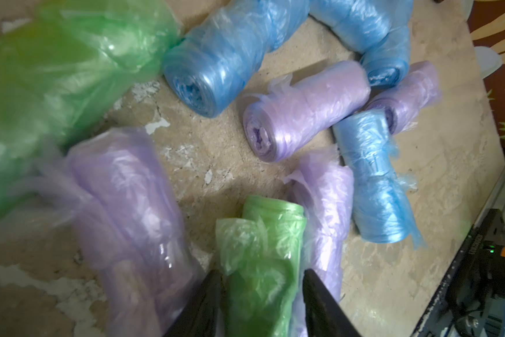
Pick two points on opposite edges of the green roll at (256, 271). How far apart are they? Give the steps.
Physical span ≈ 3.7 cm
Endpoints: (224, 271), (298, 271)
Apparent span = 298 - 224 = 74 px
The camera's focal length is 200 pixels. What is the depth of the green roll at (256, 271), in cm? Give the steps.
Depth = focal length · physical span / apparent span = 200 · 3.7 / 74 = 10.0 cm
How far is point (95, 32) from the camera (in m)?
0.075
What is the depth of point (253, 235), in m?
0.096
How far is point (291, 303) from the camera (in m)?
0.097
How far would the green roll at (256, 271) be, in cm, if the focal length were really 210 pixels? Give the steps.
Depth = focal length · physical span / apparent span = 210 · 3.7 / 74 = 10.5 cm
